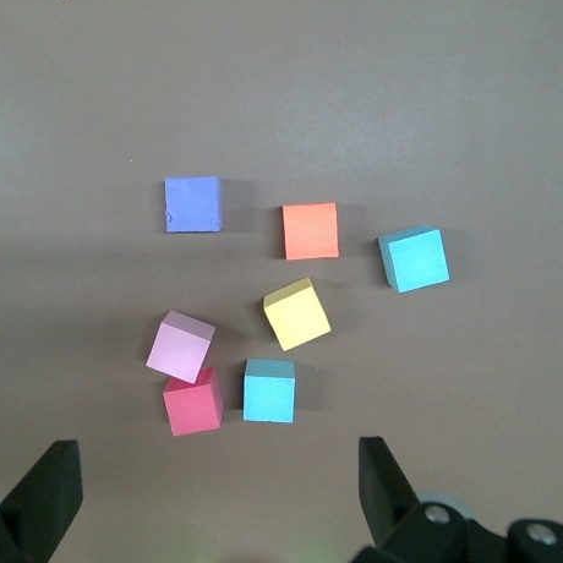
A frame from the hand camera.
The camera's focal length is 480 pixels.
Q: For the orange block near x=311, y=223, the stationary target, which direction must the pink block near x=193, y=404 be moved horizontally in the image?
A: right
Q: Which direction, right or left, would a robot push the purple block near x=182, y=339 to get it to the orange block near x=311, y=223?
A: right
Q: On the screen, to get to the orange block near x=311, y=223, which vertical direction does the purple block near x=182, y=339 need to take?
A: up
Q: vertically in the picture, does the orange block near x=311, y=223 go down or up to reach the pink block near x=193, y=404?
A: down
